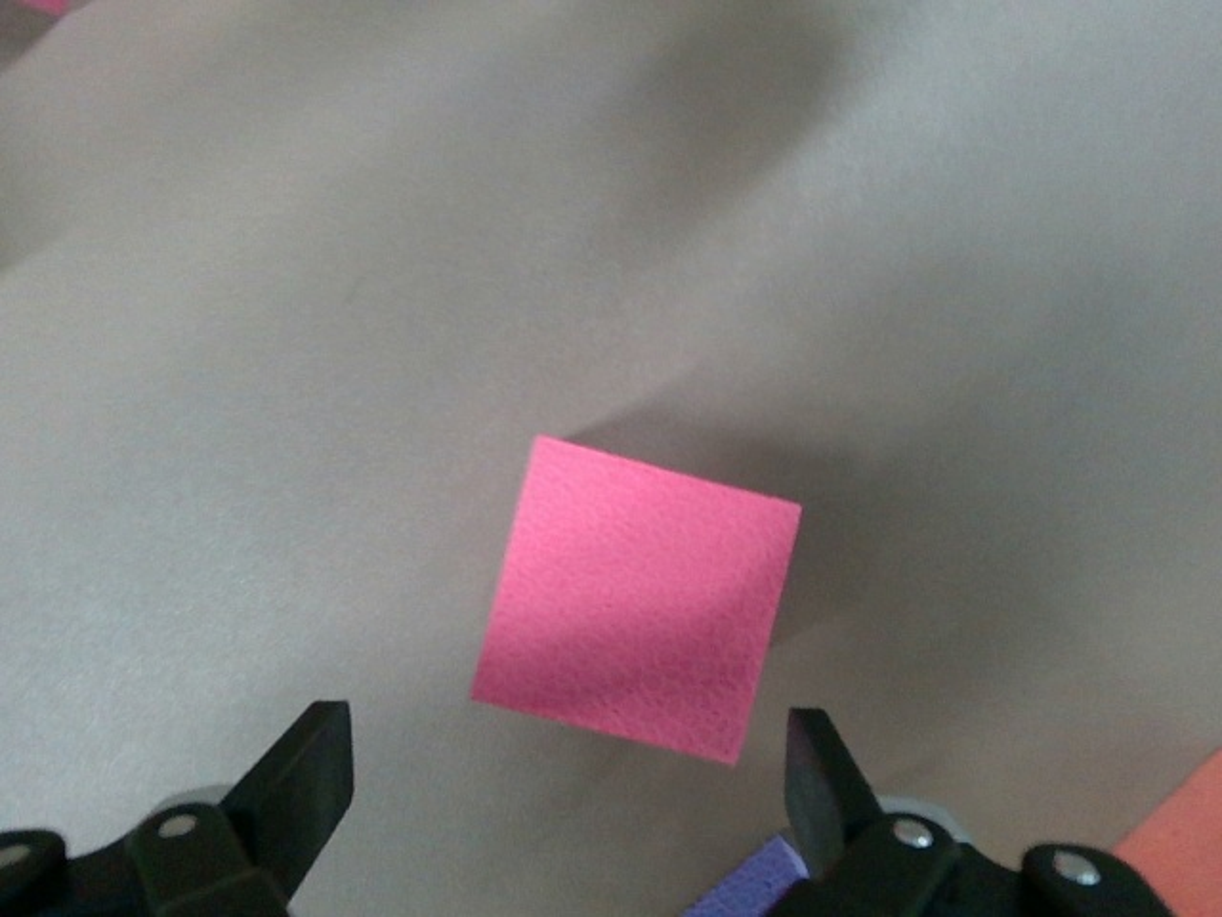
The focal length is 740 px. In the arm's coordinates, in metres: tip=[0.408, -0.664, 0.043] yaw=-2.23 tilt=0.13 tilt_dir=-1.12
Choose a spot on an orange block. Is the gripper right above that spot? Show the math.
Orange block: at (1173, 849)
Spot straight below the gripper: (571, 685)
Error right in the image ≈ 0.172 m
Error up in the image ≈ -0.050 m
Image right, in the arm's axes = (cos(yaw), sin(yaw)) = (cos(-2.23), sin(-2.23)) = (-0.612, -0.790)
Image up, in the arm's axes = (-sin(yaw), cos(yaw)) = (0.790, -0.612)
Move = error right × image right + error up × image up = 0.172 × (-0.612, -0.790) + (-0.050) × (0.790, -0.612) = (-0.145, -0.105) m
New position = tip + move = (0.408, -0.664) + (-0.145, -0.105) = (0.263, -0.769) m
Length of the move = √((-0.145)² + (-0.105)²) = 0.179 m
Lined up (within 0.02 m)? 0.179 ≥ 0.02, so no
